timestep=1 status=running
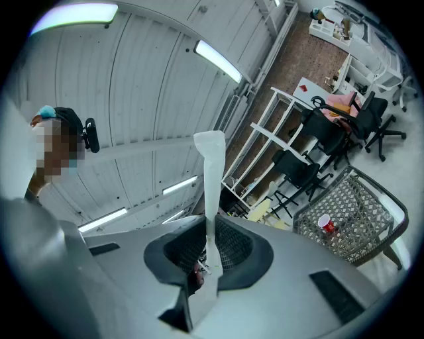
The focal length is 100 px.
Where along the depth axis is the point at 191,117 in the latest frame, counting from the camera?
The camera is 1.99 m from the point at 191,117 in the latest frame.

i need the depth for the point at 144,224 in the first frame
I'd say 3.46 m.

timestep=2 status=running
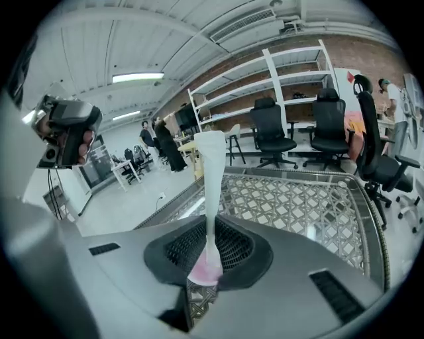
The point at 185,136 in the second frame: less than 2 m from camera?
No

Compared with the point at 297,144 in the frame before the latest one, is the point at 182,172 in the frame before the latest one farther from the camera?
Yes

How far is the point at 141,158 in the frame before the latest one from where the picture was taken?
It's roughly 1.72 m from the lens.

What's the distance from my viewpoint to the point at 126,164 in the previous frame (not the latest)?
I'd estimate 1.54 m.

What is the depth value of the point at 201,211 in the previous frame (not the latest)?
The point at 201,211 in the previous frame (not the latest) sits about 5.63 m away.

